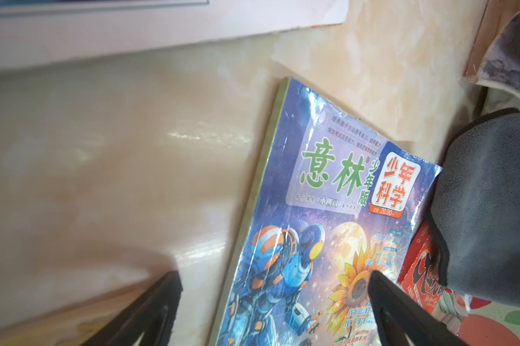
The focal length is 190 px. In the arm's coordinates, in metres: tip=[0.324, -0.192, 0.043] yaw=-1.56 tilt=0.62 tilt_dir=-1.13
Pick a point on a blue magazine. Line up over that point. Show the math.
Blue magazine: at (300, 239)
Where the gripper would land: (254, 253)
Error right in the image ≈ 0.035 m
Error up in the image ≈ -0.001 m
Image right, in the arm's axes = (cos(yaw), sin(yaw)) = (cos(-1.56), sin(-1.56)) = (0.011, -1.000)
Image up, in the arm's axes = (-sin(yaw), cos(yaw)) = (1.000, 0.011)
Move = error right × image right + error up × image up = 0.035 × (0.011, -1.000) + (-0.001) × (1.000, 0.011) = (-0.001, -0.035) m
New position = tip + move = (0.324, -0.192) + (-0.001, -0.035) = (0.323, -0.227) m
Length of the move = √((-0.001)² + (-0.035)²) = 0.035 m
Lined up before moving (within 0.02 m)? 0.035 ≥ 0.02, so no
